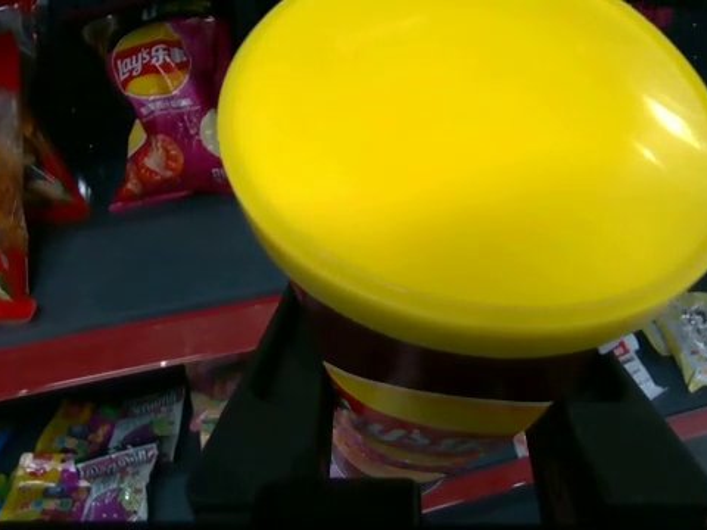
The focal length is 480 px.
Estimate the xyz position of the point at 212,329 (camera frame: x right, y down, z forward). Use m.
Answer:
(-0.107, 0.050, 0.373)

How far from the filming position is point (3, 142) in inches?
17.32

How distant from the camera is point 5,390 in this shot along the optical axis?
0.375 m

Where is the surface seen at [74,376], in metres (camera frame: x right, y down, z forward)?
(-0.212, 0.085, 0.375)

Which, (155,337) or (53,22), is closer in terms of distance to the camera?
(155,337)

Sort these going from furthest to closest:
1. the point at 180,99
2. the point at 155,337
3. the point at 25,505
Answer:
1. the point at 25,505
2. the point at 180,99
3. the point at 155,337

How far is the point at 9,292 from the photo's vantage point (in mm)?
390

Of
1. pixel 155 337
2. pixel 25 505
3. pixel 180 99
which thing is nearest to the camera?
pixel 155 337

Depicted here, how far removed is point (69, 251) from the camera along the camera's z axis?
1.494 ft

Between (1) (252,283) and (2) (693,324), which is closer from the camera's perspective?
(1) (252,283)

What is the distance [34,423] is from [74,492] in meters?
0.179

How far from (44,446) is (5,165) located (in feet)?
1.719

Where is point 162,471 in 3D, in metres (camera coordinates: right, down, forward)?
(-0.277, 0.304, 0.709)

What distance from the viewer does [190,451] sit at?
729 mm

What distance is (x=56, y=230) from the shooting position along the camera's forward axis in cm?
48.8

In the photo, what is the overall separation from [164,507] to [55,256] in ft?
1.353

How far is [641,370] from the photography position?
734 millimetres

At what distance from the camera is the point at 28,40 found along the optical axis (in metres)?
0.494

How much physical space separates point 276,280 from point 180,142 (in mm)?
186

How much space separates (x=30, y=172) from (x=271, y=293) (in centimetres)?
29.1

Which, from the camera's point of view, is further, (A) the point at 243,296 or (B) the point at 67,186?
(B) the point at 67,186

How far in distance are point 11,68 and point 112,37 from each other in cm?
9.3

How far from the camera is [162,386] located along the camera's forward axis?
2.704 feet
